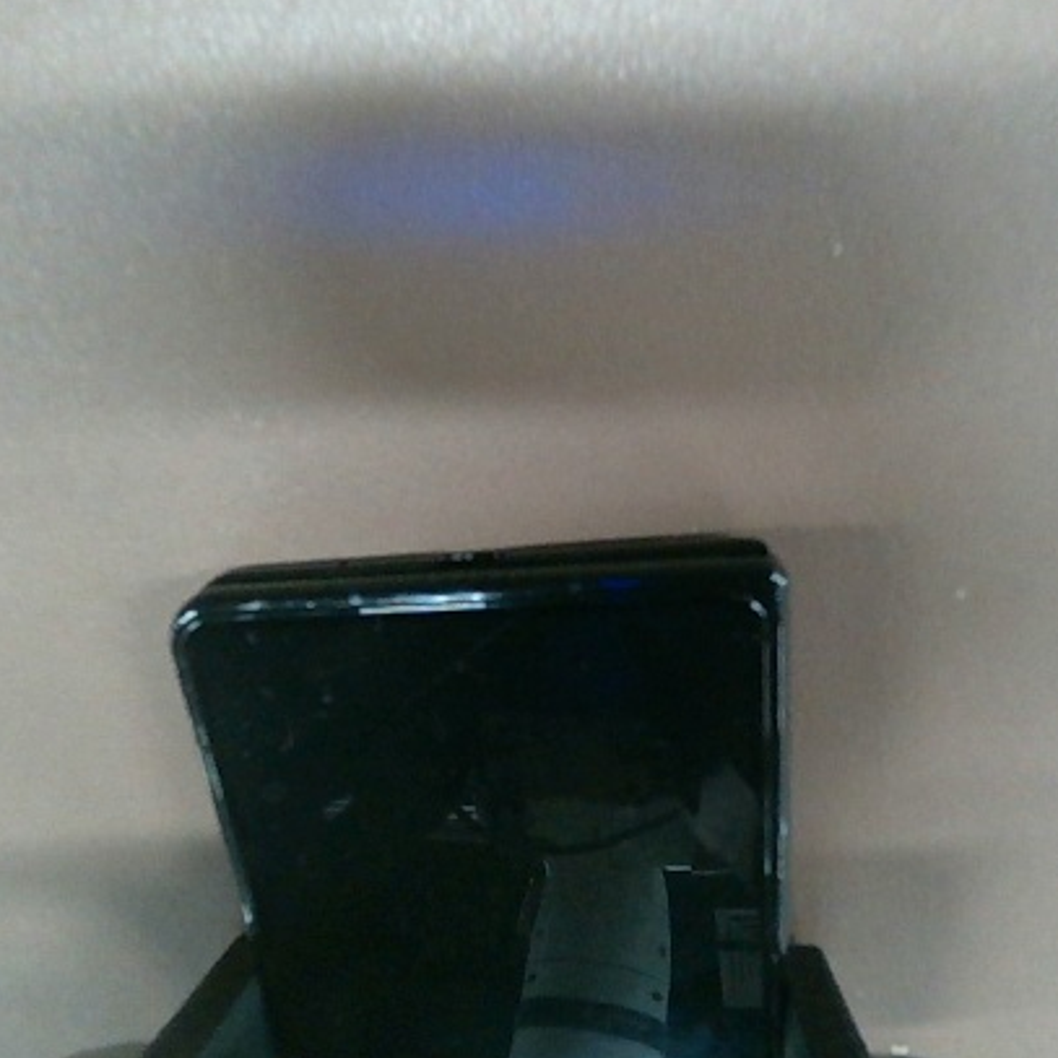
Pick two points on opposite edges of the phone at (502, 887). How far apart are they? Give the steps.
Physical span ≈ 6.8 cm
Edge pixels: (242, 889), (783, 885)
Apparent span = √((783 - 242)² + (889 - 885)²) = 541 px
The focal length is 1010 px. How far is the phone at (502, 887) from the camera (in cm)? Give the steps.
Distance = focal length × physical span / apparent span = 1010 × 6.8 / 541 = 12.7 cm
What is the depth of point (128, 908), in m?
0.142
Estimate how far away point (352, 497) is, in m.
0.117
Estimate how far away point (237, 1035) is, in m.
0.130
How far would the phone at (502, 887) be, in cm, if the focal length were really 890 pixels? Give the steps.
Distance = focal length × physical span / apparent span = 890 × 6.8 / 541 = 11.2 cm
